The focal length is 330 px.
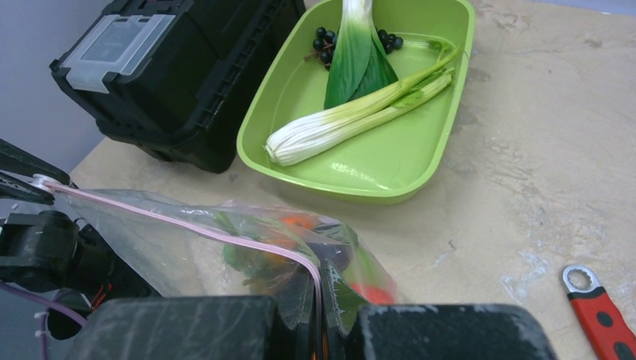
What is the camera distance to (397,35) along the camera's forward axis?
1.838 ft

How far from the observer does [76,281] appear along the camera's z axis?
43.5 centimetres

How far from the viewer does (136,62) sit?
1.245 feet

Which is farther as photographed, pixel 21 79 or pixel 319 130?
pixel 21 79

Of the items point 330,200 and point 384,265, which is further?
point 330,200

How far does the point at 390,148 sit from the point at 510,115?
17.1cm

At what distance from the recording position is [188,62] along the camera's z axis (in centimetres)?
42.1

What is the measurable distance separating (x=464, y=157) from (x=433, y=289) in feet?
0.598

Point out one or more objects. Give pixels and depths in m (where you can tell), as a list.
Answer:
- red wrench [600,315]: 0.311 m
- zipper [190,226]

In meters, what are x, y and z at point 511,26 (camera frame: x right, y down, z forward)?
(0.306, -0.257, 0.526)

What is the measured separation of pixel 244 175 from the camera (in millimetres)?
526

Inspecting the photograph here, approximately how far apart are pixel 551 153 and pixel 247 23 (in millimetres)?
465

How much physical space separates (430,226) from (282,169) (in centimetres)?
23.2

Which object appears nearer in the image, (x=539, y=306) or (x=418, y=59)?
(x=539, y=306)

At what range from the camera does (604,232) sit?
356 mm

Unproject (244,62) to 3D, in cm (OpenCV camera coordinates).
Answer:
(-11.8, -18.2, 48.5)

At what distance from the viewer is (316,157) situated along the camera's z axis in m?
0.499

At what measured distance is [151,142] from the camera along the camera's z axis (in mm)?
455
